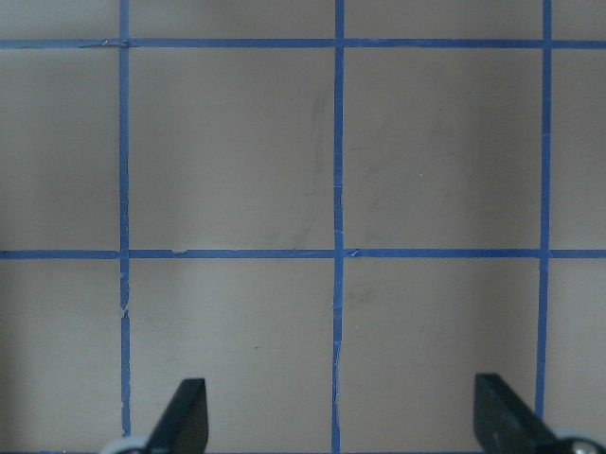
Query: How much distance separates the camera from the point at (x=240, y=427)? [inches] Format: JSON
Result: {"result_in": 20.1}
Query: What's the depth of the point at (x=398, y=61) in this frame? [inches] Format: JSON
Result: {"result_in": 19.3}
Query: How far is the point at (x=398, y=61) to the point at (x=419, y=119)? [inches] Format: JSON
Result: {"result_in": 2.7}
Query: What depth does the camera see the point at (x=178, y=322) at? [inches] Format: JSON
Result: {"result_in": 19.8}
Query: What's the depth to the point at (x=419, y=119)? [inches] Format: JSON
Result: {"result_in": 19.4}
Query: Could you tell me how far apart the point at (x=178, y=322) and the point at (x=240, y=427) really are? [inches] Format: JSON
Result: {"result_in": 5.6}
